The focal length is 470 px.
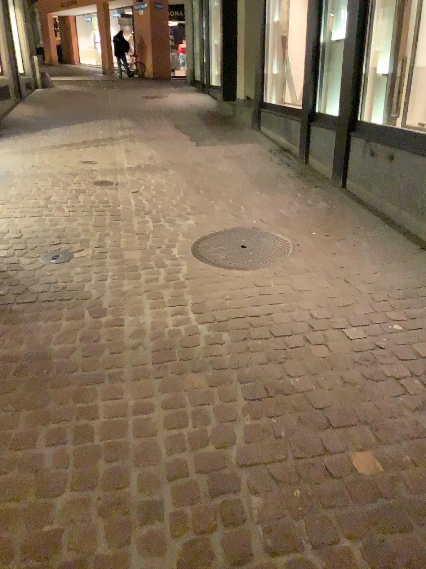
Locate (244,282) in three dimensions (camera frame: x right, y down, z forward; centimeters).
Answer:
(19, 2, 281)

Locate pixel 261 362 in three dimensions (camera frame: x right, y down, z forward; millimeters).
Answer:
(222, 375, 2105)

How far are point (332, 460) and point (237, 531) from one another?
417 millimetres

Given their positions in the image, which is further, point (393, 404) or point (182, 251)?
point (182, 251)

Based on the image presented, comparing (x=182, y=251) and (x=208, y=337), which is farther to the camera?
(x=182, y=251)

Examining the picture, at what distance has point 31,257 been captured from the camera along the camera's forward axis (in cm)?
312

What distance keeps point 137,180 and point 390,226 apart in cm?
249

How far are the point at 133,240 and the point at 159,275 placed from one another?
0.62 metres

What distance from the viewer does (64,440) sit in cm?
171

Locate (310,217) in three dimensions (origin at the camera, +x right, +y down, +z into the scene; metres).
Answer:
(0.78, -0.48, 3.74)

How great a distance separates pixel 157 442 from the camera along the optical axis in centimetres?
171

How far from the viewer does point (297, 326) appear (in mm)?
2357

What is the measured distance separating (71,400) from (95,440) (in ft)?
0.84

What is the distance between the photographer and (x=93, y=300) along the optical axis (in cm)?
263

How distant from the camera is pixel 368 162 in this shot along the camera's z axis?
13.0ft

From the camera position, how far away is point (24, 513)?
1446 millimetres

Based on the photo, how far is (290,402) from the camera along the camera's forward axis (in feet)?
6.12

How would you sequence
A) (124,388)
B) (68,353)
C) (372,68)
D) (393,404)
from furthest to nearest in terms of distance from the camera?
(372,68), (68,353), (124,388), (393,404)

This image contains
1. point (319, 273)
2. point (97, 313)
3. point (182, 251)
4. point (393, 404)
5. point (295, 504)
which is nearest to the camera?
point (295, 504)

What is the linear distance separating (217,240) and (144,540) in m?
2.28

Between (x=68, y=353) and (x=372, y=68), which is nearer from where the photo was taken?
(x=68, y=353)

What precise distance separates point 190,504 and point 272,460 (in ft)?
1.04

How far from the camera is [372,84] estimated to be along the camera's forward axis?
406 centimetres
